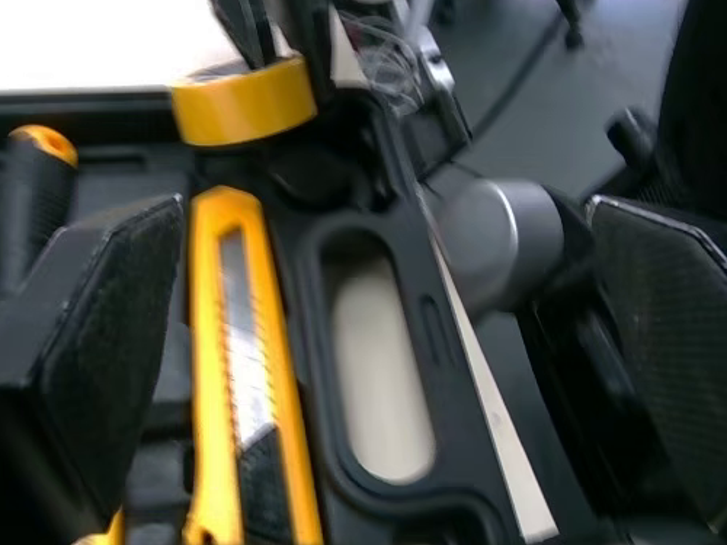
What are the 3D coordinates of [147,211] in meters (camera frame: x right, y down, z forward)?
(-0.032, -0.009, 0.084)

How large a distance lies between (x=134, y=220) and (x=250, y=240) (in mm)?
129

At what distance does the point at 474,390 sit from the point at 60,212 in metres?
0.159

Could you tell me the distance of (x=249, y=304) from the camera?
191 millimetres

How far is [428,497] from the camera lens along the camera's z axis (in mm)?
163

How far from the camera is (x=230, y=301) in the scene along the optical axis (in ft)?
0.628

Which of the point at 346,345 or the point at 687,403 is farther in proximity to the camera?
the point at 346,345

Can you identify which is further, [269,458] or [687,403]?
[269,458]

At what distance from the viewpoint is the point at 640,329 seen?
0.280ft

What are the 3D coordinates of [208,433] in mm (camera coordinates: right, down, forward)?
(-44, 46, 164)

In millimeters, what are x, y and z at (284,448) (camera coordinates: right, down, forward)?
(-23, 51, 168)

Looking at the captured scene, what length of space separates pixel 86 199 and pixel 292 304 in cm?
9.0

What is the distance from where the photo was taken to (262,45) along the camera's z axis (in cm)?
18.4

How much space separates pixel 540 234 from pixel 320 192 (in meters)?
0.227

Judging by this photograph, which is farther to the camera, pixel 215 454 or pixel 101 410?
pixel 215 454

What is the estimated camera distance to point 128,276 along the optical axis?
0.073 metres

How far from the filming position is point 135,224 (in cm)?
7.7

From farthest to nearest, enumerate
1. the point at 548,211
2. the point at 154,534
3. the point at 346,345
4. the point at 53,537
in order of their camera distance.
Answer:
the point at 548,211, the point at 346,345, the point at 154,534, the point at 53,537

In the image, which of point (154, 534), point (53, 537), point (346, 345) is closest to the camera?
point (53, 537)

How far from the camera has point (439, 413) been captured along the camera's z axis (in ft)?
0.577

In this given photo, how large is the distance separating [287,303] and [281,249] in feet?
0.072

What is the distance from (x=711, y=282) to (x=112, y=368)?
0.239 ft

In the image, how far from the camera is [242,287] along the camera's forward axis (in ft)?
0.638
